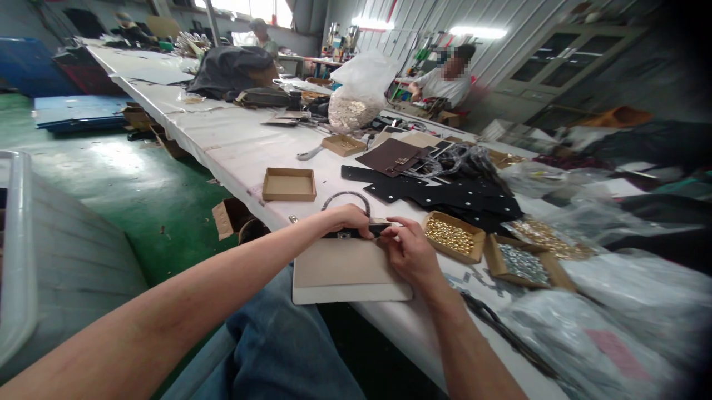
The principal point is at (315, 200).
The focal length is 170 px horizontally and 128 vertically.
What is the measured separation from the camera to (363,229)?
372 mm

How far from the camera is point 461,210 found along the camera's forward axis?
1.606ft

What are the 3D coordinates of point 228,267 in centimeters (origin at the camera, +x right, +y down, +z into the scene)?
(-9.4, 9.7, 18.7)

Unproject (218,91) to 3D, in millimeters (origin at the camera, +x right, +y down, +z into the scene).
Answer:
(-596, -881, 1066)

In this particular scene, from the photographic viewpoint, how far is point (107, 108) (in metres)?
1.98

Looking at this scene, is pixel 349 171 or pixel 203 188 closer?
pixel 349 171

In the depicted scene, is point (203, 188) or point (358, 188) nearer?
point (358, 188)

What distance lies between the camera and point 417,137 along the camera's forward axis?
28.69 inches

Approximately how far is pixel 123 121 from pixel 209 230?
211.3cm

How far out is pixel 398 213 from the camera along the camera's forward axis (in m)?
0.52

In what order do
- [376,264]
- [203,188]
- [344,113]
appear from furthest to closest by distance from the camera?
[203,188] > [344,113] > [376,264]

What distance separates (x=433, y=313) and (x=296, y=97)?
4.447ft

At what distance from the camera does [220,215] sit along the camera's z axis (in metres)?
0.99

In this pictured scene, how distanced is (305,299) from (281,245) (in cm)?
18.9

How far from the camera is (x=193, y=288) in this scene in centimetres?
16.3

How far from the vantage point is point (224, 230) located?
936 mm

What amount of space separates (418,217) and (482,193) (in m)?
0.22

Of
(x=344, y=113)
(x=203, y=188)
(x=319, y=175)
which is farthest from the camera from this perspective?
(x=203, y=188)

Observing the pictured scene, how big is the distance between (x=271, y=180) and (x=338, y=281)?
1.346ft

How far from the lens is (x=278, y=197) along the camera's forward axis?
494mm

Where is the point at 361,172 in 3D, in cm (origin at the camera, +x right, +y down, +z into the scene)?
(18.1, -13.8, 66.4)

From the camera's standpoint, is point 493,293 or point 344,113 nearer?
point 493,293

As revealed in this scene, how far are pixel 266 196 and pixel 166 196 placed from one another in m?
1.42
